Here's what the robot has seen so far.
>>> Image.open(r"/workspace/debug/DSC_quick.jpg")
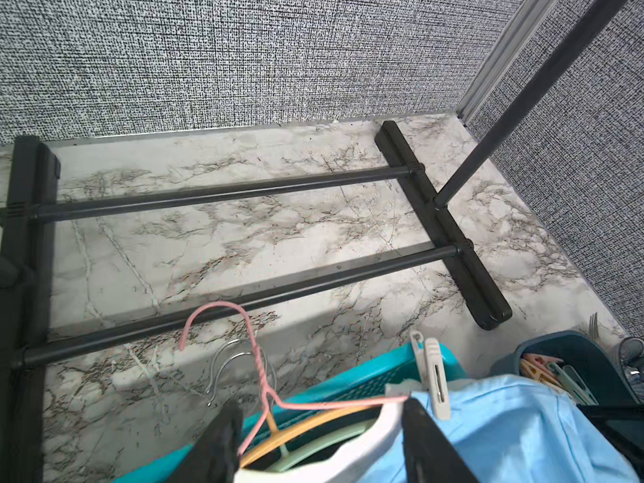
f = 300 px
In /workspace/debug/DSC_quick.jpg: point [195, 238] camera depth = 15.4 inches
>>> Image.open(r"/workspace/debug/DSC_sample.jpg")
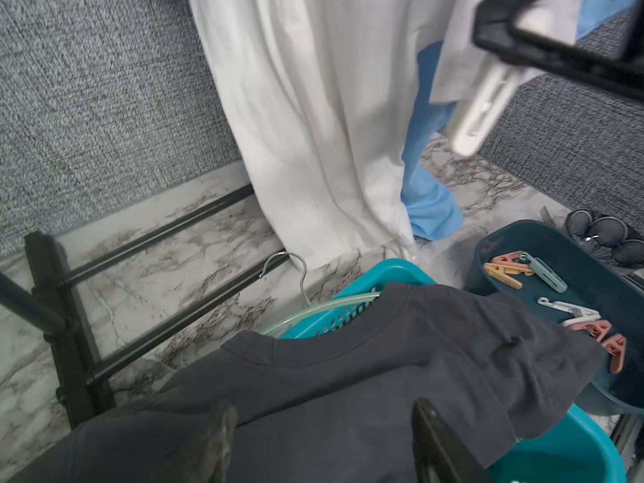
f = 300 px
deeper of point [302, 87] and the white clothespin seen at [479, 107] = point [302, 87]
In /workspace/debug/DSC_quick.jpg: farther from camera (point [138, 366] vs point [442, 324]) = point [442, 324]
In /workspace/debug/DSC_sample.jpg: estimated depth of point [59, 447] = 7.5 inches
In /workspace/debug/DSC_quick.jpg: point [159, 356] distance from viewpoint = 12.4 inches
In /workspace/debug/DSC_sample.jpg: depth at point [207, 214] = 20.3 inches
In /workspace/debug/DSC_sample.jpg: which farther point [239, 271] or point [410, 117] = point [239, 271]
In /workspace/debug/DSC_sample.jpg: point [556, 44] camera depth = 4.5 inches
